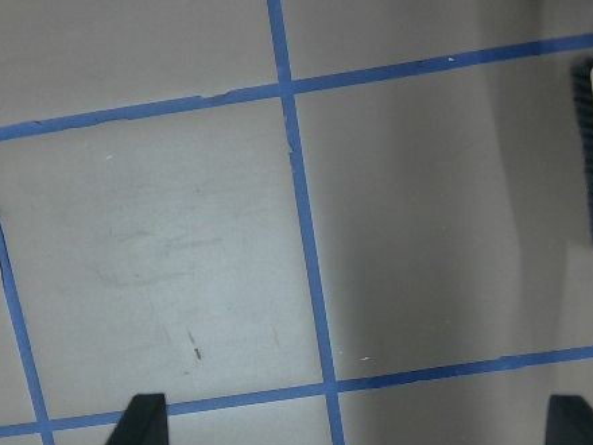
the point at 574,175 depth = 18.6 inches.
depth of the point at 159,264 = 19.4 inches.
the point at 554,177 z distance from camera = 18.6 inches.
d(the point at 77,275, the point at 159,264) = 2.6 inches.
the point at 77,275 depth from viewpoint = 19.5 inches.
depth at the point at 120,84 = 18.7 inches.
